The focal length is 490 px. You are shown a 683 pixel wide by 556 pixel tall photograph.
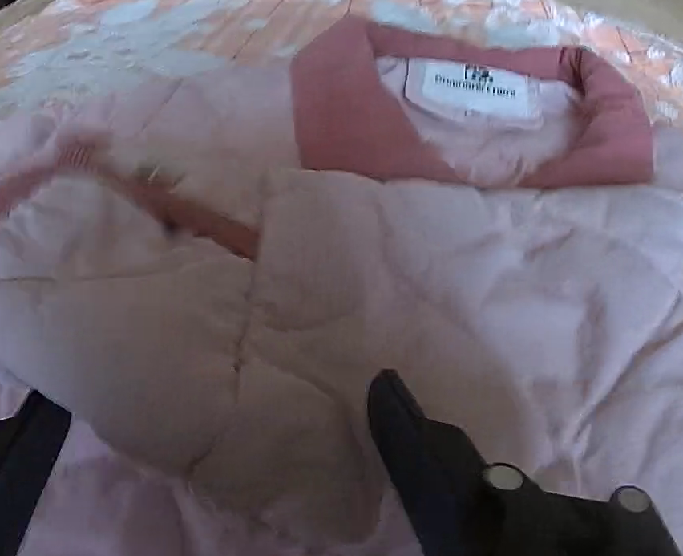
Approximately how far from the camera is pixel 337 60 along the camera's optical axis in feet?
0.916

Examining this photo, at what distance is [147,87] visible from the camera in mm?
286

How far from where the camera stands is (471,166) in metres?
0.249

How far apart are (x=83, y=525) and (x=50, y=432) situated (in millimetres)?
64

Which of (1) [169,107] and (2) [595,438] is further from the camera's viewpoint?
(1) [169,107]

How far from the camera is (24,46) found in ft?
1.356

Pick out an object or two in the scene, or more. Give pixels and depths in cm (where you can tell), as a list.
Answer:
- jacket (545, 334): 18.2 cm
- sleeve (96, 286)

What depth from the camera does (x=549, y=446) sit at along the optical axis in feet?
0.519

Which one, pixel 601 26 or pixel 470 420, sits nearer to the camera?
pixel 470 420

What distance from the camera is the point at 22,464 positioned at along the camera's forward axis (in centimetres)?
7.4

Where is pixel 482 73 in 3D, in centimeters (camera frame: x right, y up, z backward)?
(10.0, 13.1, -29.9)

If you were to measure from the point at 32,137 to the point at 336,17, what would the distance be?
294 mm

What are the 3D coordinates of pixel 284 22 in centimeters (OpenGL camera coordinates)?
(-4.3, 23.7, -41.3)

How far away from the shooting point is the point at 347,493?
13.7 centimetres

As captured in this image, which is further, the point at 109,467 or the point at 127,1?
the point at 127,1

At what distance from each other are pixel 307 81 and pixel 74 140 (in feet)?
0.468

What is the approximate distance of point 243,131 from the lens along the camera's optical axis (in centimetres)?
25.5

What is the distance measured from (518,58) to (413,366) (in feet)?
0.846
